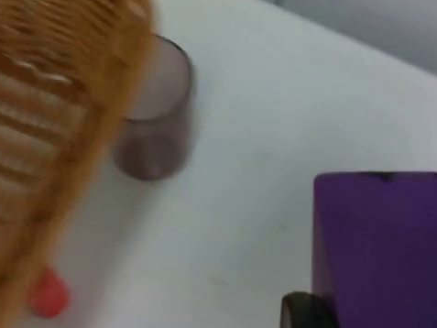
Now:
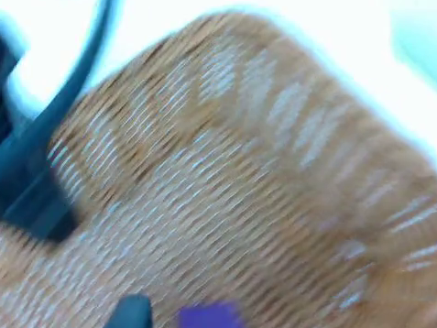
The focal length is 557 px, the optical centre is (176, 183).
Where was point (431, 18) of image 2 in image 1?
out of view
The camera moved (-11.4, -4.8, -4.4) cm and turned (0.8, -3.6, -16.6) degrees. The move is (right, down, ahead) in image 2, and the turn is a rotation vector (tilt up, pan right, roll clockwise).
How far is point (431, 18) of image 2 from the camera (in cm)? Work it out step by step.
In image 1: out of view, so can't triangulate
Estimated depth ≈ 56.6 cm
